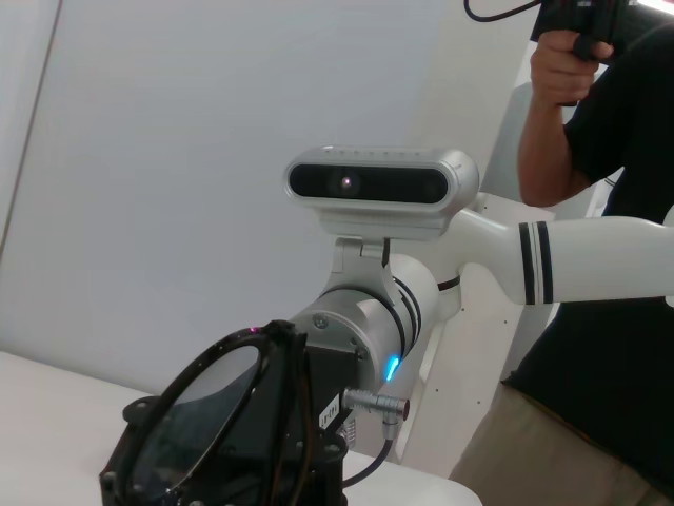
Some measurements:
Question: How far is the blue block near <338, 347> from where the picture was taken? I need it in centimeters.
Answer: I can't answer that: there isn't a blue block in the photo.

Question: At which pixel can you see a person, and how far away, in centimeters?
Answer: <621, 364>, 75.6 cm

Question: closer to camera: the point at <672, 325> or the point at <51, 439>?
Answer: The point at <51, 439>

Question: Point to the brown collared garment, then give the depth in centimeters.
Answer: The camera can't see the brown collared garment from here.

